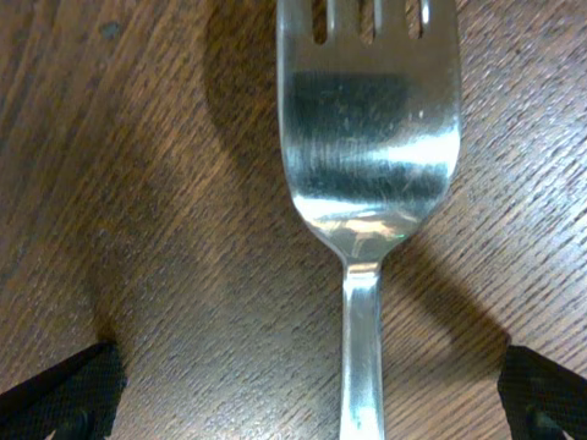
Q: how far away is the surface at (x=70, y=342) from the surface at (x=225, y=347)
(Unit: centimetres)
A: 3.7 centimetres
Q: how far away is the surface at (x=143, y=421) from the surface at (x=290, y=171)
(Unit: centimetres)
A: 8.3 centimetres
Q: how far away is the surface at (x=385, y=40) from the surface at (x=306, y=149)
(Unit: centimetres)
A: 2.2 centimetres
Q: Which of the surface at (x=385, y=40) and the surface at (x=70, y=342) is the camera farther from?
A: The surface at (x=70, y=342)
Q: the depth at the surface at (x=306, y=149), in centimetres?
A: 6.7 centimetres
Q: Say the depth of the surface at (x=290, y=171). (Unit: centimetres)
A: 6.8 centimetres
